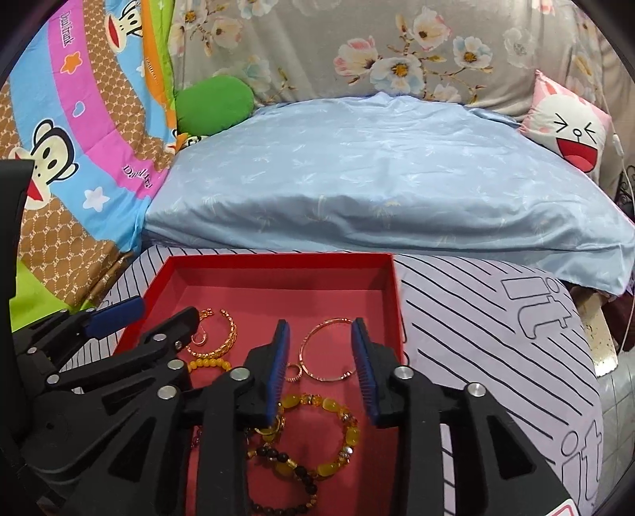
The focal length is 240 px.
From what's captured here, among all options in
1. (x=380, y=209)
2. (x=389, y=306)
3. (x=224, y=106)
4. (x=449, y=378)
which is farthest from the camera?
(x=224, y=106)

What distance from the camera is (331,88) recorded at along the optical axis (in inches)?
32.40

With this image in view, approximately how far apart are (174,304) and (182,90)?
975mm

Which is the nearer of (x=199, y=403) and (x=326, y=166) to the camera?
(x=199, y=403)

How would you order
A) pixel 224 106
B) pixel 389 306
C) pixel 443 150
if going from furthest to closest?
1. pixel 224 106
2. pixel 443 150
3. pixel 389 306

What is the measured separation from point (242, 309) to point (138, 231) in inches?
12.94

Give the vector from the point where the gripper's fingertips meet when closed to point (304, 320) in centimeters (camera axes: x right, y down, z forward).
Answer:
(-1.4, 1.2, 9.3)

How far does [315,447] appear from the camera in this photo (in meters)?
0.14

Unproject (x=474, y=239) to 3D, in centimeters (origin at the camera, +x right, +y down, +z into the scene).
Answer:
(22.0, -3.9, 29.7)

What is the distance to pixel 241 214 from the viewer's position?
0.35 meters

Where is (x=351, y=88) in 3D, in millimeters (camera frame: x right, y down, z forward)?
(133, -735, 809)

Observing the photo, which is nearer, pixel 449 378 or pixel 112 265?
pixel 449 378

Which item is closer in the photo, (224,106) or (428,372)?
(428,372)

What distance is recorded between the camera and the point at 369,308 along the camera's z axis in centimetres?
22.1

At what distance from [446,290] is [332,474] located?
0.639ft

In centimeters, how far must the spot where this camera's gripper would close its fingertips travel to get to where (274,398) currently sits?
5.8

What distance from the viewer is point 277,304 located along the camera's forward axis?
23.8 cm

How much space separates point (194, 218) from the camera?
0.36 m

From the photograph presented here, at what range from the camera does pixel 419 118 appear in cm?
60.1

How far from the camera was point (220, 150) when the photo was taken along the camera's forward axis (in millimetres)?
565

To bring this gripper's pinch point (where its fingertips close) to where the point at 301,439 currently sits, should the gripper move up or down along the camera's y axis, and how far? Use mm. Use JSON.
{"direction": "down", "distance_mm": 88}

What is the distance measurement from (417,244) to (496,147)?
0.43m

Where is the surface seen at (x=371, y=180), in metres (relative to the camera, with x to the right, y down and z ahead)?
(0.075, -0.124, 0.333)

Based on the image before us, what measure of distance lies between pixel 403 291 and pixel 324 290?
0.256 ft

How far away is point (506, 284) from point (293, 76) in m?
1.03

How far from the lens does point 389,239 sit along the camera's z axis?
0.33 meters

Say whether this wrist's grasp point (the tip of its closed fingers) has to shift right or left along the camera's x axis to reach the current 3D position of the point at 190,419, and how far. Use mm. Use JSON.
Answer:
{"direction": "left", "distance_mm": 43}
